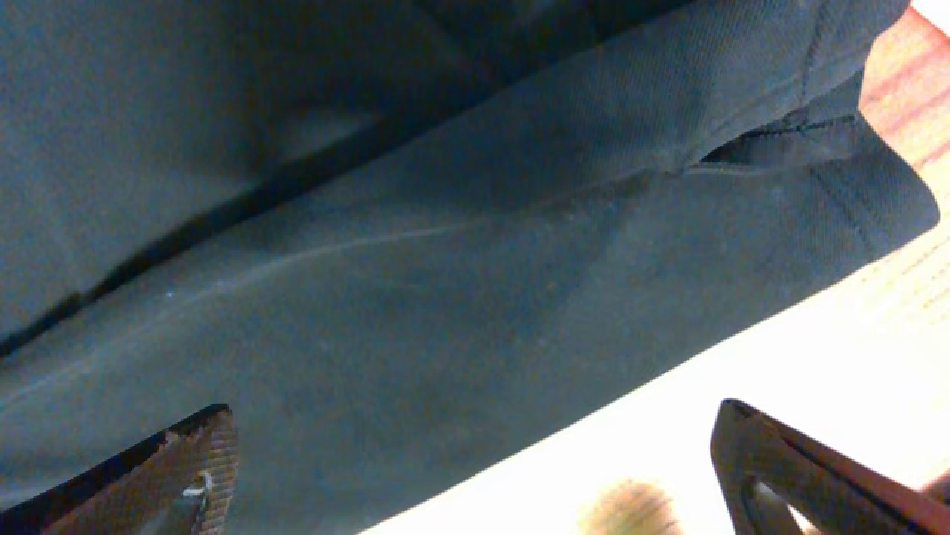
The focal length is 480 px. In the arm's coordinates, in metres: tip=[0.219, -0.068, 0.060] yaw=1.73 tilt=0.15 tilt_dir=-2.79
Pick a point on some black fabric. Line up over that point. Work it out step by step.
Black fabric: at (413, 318)
Where the gripper would land: (477, 307)
Error right in the picture ≈ -0.022 m
Error up in the picture ≈ -0.005 m
Picture right, in the arm's axes = (cos(yaw), sin(yaw)) = (cos(1.73), sin(1.73)) = (-0.159, 0.987)
Picture up, in the arm's axes = (-sin(yaw), cos(yaw)) = (-0.987, -0.159)
Move = error right × picture right + error up × picture up = -0.022 × (-0.159, 0.987) + (-0.005) × (-0.987, -0.159) = (0.008, -0.021) m
New position = tip + move = (0.219, -0.068) + (0.008, -0.021) = (0.227, -0.089) m
Length of the move = √(0.008² + (-0.021)²) = 0.022 m
Lined up before the move (within 0.02 m)? 0.022 ≥ 0.02, so no
